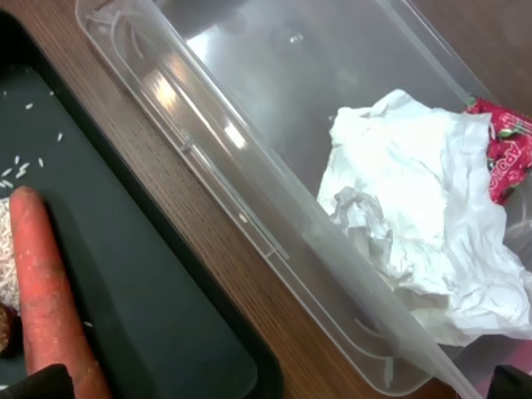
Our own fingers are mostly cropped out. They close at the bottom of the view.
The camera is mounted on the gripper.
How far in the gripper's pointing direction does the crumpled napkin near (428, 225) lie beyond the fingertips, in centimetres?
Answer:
12.4 cm
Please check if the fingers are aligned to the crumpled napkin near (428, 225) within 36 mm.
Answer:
No
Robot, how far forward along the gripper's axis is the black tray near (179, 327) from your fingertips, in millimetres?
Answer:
132 mm
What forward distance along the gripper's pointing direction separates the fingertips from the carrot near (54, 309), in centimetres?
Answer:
10.9 cm
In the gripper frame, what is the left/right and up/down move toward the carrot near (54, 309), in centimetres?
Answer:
Left by 11.8 cm, then down by 5.7 cm
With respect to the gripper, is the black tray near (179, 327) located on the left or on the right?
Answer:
Left
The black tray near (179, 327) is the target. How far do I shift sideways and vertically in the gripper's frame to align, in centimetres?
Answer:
Left by 6.1 cm, then down by 8.6 cm
